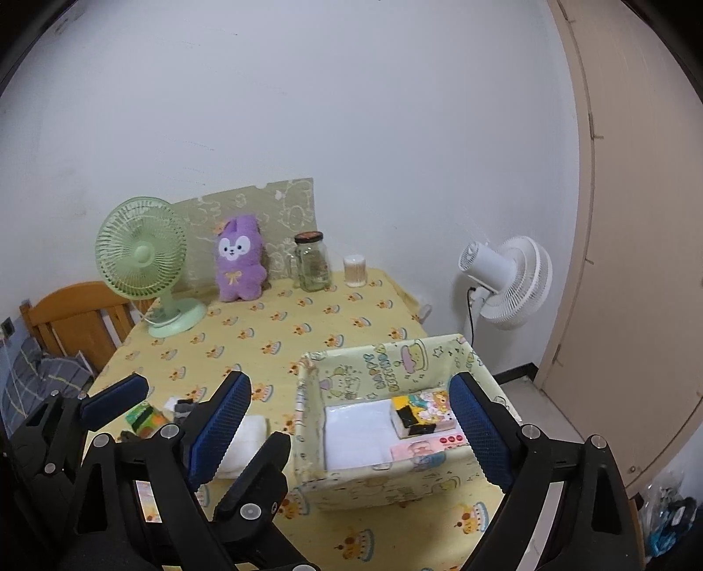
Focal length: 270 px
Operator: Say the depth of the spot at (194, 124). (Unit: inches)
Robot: 21
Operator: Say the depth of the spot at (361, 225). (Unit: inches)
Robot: 30
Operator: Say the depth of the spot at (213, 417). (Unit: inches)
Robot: 3
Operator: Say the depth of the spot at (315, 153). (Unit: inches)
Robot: 25
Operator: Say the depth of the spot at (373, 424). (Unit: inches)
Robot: 12
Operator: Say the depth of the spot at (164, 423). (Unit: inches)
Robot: 11
